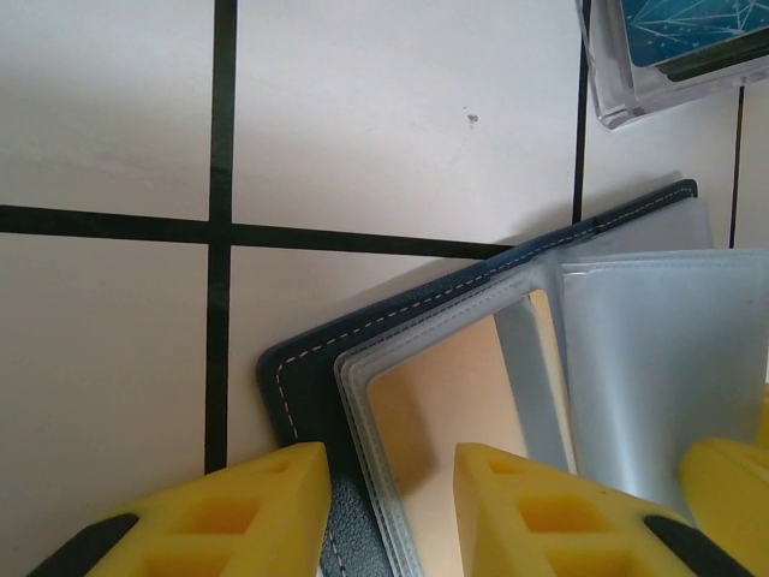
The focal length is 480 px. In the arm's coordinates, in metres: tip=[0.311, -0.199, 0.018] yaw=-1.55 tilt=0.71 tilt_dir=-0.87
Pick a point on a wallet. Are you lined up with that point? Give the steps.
Wallet: at (300, 379)
Spot straight below the gripper: (384, 461)
Offset right in the picture ≈ -0.016 m
Offset up in the picture ≈ 0.017 m
Picture right, in the arm's axes = (cos(yaw), sin(yaw)) = (cos(-1.55), sin(-1.55)) = (0.021, -1.000)
Picture up, in the arm's axes = (-sin(yaw), cos(yaw)) = (1.000, 0.021)
Move = offset right × picture right + offset up × picture up = -0.016 × (0.021, -1.000) + 0.017 × (1.000, 0.021) = (0.017, 0.016) m
New position = tip + move = (0.311, -0.199) + (0.017, 0.016) = (0.328, -0.183) m
Length of the move = √(0.017² + 0.016²) = 0.023 m
Lined up (within 0.02 m)? 0.023 ≥ 0.02, so no
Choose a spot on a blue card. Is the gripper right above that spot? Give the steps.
Blue card: at (685, 30)
Spot straight below the gripper: (384, 461)
Offset right in the picture ≈ 0.084 m
Offset up in the picture ≈ 0.101 m
Picture right, in the arm's axes = (cos(yaw), sin(yaw)) = (cos(-1.55), sin(-1.55)) = (0.021, -1.000)
Picture up, in the arm's axes = (-sin(yaw), cos(yaw)) = (1.000, 0.021)
Move = offset right × picture right + offset up × picture up = 0.084 × (0.021, -1.000) + 0.101 × (1.000, 0.021) = (0.103, -0.082) m
New position = tip + move = (0.311, -0.199) + (0.103, -0.082) = (0.414, -0.281) m
Length of the move = √(0.103² + (-0.082)²) = 0.132 m
Lined up (within 0.02 m)? 0.132 ≥ 0.02, so no
